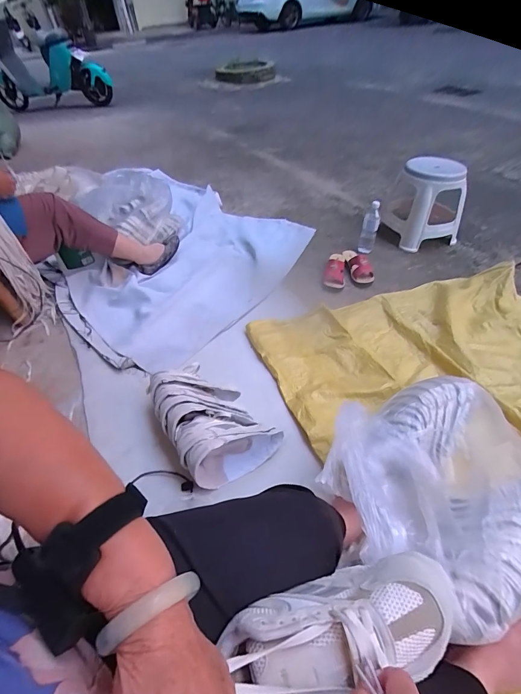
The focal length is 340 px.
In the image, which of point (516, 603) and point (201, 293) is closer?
point (516, 603)

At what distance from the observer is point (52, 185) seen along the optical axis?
1.170 meters

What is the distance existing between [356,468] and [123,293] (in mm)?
1048

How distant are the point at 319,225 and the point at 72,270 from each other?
1.182 m

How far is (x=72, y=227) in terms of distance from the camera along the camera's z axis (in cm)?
115.6

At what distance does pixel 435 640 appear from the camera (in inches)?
11.77

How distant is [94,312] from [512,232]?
78.67 inches

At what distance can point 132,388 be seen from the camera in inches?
40.60

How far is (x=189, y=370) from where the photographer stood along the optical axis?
922 millimetres

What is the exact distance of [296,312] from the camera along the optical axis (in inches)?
49.39

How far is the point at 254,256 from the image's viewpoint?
1.464m

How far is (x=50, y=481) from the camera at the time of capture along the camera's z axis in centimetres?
23.2

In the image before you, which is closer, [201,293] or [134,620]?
[134,620]

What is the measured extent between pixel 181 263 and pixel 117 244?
0.250 m

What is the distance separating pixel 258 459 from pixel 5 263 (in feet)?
3.160

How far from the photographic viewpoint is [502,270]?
130.5cm

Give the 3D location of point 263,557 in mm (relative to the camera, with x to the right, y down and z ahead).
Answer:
(3, 219, 355)

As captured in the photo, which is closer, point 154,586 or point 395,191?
point 154,586

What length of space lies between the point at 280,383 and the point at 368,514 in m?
0.492

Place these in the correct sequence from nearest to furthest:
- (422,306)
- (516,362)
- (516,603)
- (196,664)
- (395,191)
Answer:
1. (196,664)
2. (516,603)
3. (516,362)
4. (422,306)
5. (395,191)

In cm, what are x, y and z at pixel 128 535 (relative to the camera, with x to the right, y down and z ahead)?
(-8.8, 12.5, 22.6)

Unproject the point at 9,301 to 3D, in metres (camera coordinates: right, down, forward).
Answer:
(-0.806, -0.146, 1.098)

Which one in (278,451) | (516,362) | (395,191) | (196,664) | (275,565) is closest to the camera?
(196,664)
